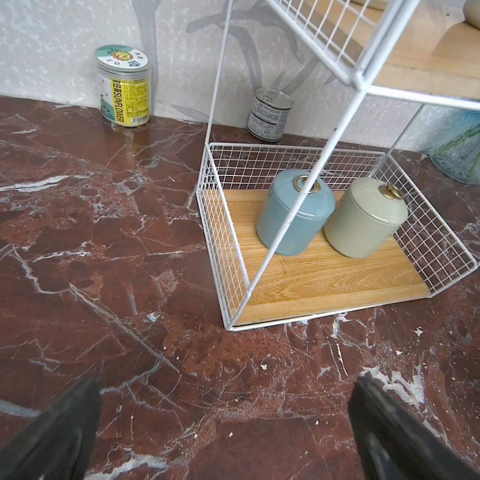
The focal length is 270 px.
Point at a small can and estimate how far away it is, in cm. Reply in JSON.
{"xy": [270, 112], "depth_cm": 48.6}
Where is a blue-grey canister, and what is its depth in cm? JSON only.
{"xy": [318, 205], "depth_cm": 29.7}
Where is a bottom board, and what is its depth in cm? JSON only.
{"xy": [313, 282], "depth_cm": 33.7}
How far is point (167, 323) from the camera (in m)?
0.28
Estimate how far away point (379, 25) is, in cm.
9.6
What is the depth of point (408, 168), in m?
0.59
